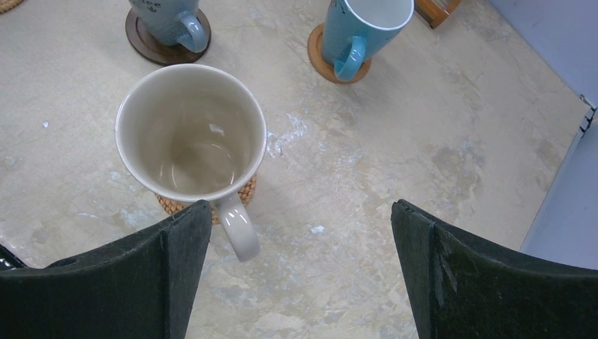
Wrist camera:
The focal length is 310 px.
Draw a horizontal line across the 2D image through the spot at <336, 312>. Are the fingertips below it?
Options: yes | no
no

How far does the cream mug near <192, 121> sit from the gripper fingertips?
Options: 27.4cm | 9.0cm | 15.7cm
15.7cm

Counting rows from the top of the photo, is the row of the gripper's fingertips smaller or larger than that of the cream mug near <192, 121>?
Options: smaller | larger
larger

